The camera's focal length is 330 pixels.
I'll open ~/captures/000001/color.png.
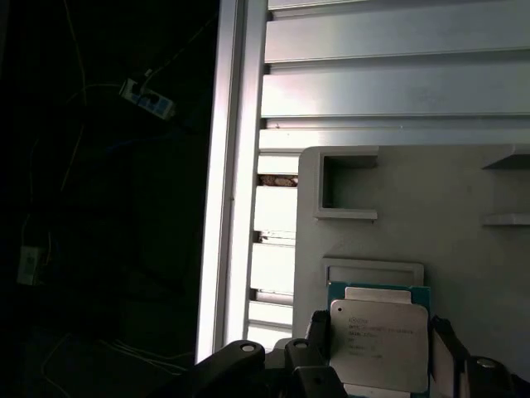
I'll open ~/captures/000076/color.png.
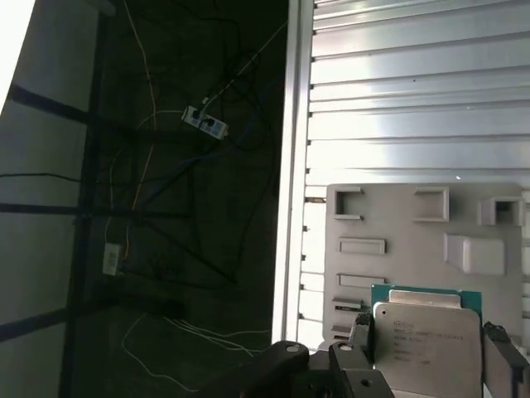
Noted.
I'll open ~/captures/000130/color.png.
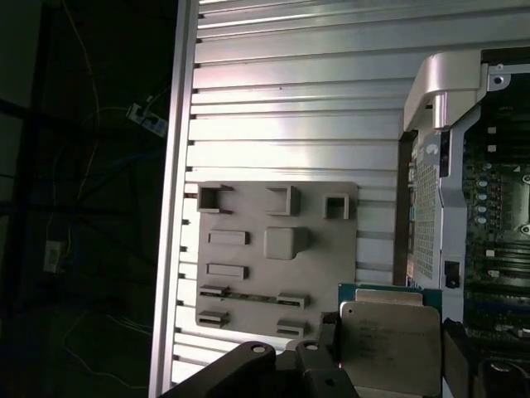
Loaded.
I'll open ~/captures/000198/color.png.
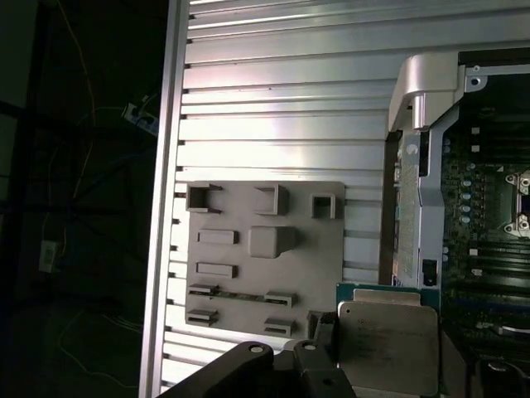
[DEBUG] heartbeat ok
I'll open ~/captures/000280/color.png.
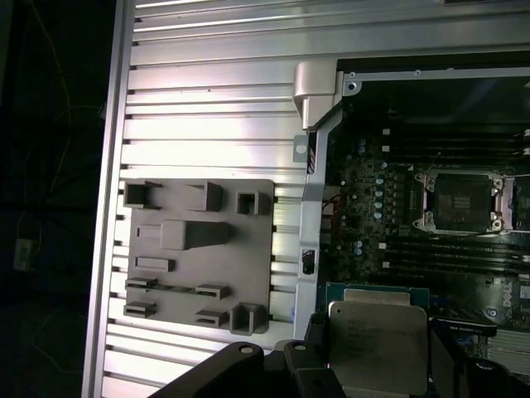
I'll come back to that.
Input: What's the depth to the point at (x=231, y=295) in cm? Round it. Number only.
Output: 43
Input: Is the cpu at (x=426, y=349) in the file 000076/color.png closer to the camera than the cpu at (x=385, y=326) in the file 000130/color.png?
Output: yes
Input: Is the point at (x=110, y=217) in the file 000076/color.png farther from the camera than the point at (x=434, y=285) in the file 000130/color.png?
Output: yes
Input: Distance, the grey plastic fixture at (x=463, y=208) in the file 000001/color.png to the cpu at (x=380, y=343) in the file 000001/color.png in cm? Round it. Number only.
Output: 10
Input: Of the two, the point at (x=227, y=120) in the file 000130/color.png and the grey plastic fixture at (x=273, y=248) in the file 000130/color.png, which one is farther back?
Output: point at (x=227, y=120) in the file 000130/color.png
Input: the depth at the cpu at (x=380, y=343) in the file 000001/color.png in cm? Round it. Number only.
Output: 14
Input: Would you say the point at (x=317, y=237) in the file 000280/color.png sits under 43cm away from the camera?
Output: yes
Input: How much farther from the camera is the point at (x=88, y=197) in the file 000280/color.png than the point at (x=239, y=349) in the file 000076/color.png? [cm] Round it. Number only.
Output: 25
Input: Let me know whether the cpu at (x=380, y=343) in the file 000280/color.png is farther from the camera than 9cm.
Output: yes
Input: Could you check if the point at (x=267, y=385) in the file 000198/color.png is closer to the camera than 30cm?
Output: yes
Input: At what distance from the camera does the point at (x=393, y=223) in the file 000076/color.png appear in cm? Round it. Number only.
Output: 39
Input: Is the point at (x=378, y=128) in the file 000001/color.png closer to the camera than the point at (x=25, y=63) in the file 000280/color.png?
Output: yes
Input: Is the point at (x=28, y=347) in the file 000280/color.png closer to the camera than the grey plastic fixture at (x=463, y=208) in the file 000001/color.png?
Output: no
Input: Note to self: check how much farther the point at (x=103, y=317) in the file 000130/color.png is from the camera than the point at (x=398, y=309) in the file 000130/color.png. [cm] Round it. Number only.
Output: 131
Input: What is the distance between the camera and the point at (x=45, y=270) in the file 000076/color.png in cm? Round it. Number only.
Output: 143
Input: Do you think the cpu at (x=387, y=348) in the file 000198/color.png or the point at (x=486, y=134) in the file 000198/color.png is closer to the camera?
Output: cpu at (x=387, y=348) in the file 000198/color.png
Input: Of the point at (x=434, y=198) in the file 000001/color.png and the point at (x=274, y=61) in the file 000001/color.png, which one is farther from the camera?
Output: point at (x=274, y=61) in the file 000001/color.png
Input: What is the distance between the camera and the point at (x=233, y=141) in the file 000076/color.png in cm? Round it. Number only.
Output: 135
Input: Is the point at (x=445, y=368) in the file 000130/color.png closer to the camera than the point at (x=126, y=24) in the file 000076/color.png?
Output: yes
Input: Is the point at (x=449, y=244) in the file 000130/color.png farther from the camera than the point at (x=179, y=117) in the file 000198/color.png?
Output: no
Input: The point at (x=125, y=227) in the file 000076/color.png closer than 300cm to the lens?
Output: yes
